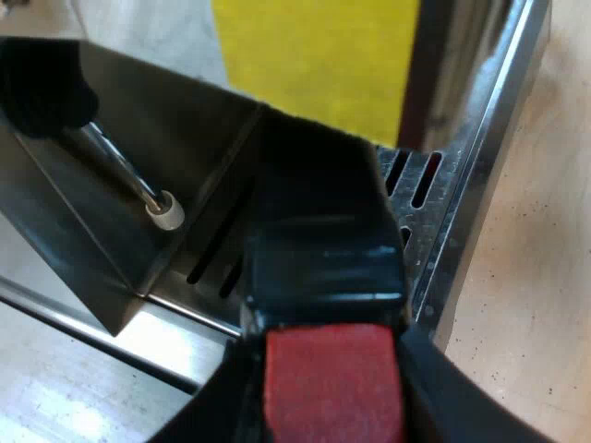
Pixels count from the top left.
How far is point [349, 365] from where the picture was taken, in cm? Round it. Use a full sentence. The depth of point [349, 365] is 9 cm.
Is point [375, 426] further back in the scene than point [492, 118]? no
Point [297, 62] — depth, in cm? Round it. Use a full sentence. The distance between the lens and point [297, 62] is 7 cm.
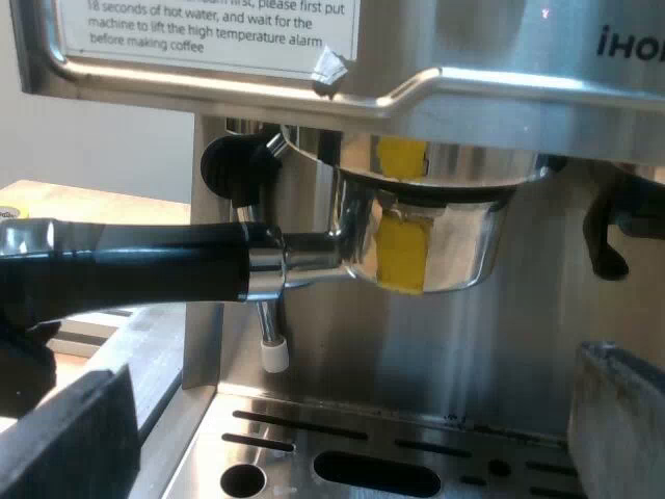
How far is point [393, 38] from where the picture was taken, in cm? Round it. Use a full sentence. The depth of point [393, 38] is 14 cm.
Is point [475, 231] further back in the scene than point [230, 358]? no
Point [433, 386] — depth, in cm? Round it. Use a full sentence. The distance between the lens and point [433, 386] is 31 cm.
